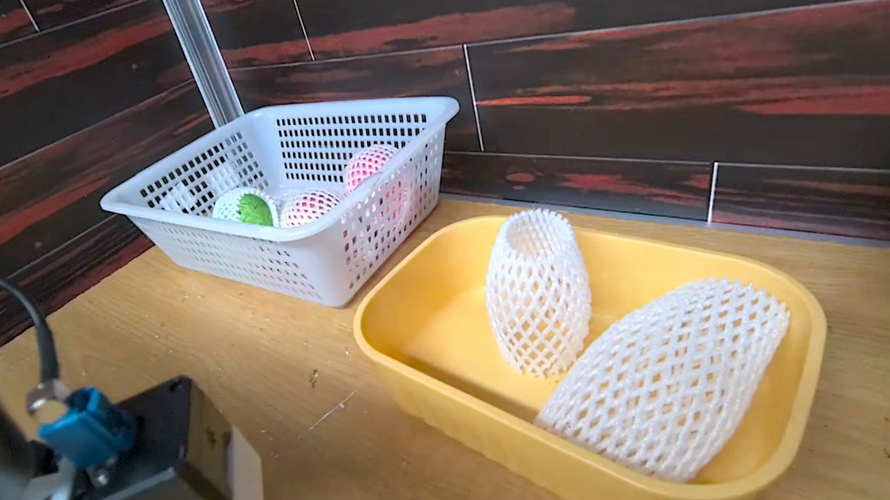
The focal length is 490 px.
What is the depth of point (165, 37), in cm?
73.2
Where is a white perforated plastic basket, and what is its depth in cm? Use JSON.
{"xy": [287, 149], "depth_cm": 68.6}
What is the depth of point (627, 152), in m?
0.46
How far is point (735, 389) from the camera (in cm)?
23.5
